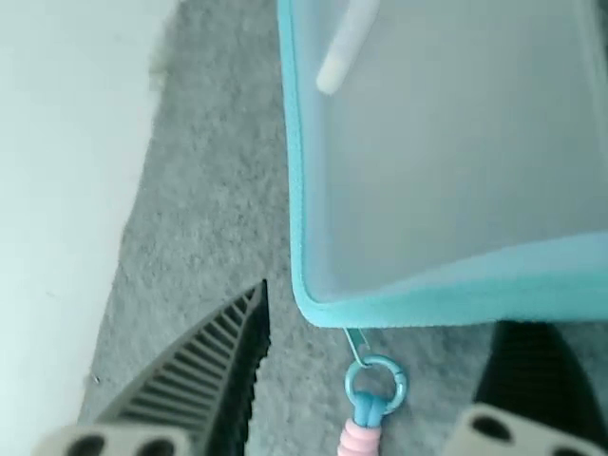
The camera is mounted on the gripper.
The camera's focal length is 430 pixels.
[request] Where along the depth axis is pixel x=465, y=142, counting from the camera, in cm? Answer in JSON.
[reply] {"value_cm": 15.1}
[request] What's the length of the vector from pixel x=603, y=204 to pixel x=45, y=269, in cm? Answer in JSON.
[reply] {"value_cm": 39.3}
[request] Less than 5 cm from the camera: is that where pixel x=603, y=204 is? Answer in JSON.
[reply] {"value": false}
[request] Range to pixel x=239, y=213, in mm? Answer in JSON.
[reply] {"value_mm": 260}
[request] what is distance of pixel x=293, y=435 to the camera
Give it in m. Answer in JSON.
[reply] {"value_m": 0.204}
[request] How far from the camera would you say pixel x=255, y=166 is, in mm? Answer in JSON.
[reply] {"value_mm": 252}
